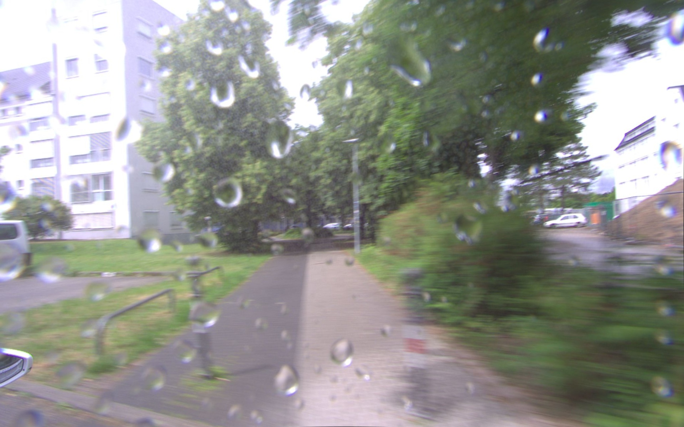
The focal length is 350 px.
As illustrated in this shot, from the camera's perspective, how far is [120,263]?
1277cm

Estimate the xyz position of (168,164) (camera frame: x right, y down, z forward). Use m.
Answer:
(-8.18, -2.49, 16.46)

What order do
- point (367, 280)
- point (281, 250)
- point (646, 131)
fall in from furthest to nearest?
1. point (646, 131)
2. point (281, 250)
3. point (367, 280)

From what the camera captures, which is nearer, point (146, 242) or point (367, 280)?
point (367, 280)

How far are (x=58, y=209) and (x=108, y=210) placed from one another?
3.59 m

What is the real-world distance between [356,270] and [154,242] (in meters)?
22.0

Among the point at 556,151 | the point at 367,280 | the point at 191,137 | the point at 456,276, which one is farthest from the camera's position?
the point at 191,137

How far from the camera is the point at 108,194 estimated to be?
2983 centimetres

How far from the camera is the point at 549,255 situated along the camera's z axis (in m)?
4.29

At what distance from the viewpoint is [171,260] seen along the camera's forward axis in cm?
1348

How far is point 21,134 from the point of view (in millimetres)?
30545

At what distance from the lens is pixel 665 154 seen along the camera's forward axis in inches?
2287

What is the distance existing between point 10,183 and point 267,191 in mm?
29520

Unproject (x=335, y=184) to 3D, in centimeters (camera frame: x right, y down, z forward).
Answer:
(-35, -160, 1658)

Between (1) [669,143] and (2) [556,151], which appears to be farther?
(1) [669,143]

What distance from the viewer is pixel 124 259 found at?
14599mm

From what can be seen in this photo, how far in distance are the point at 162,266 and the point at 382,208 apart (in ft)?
30.6

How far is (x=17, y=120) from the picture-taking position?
101 feet

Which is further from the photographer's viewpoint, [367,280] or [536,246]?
[367,280]

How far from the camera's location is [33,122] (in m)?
30.3

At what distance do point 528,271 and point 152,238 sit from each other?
30.8 meters

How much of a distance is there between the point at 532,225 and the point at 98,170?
107 feet

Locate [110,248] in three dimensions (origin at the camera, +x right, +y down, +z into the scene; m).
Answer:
(-13.44, 1.61, 20.27)
